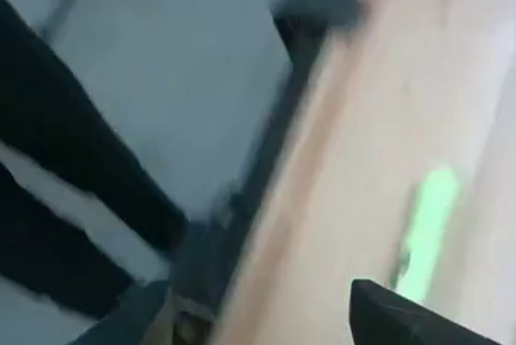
> Compute the lateral displacement of the green highlighter from the center of the fingertips. Give it in cm.
9.8 to the right
